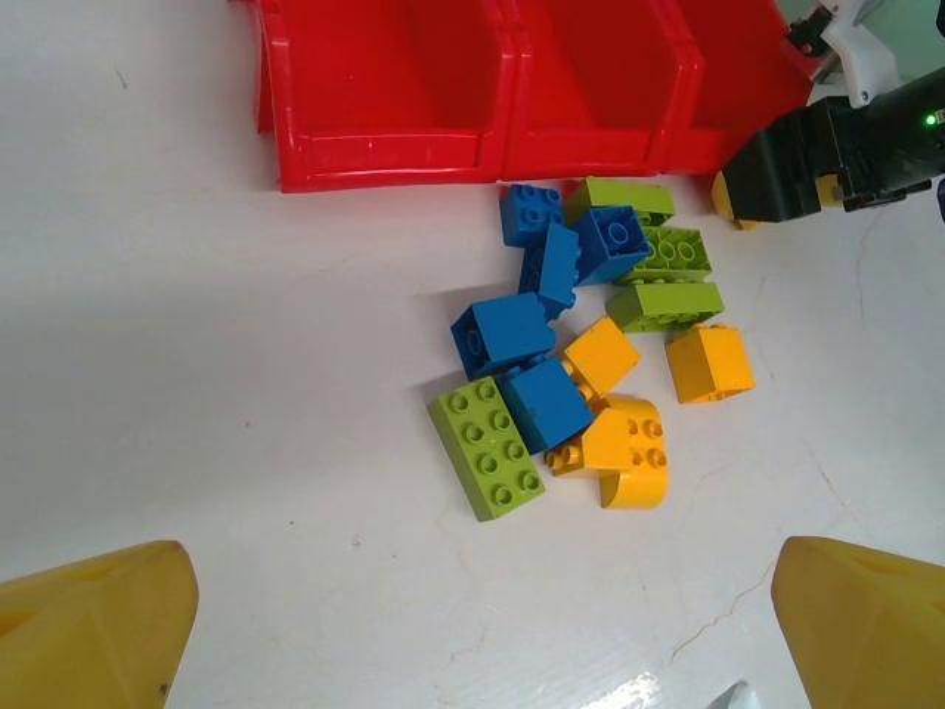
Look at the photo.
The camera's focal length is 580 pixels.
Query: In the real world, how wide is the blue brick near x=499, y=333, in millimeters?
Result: 47mm
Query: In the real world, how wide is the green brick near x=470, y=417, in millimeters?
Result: 34mm
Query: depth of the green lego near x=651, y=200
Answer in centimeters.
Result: 36.1cm
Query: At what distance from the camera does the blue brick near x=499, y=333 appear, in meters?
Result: 0.287m
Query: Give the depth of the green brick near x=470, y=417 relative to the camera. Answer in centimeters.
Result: 27.8cm
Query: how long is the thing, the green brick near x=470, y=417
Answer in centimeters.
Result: 6.1cm
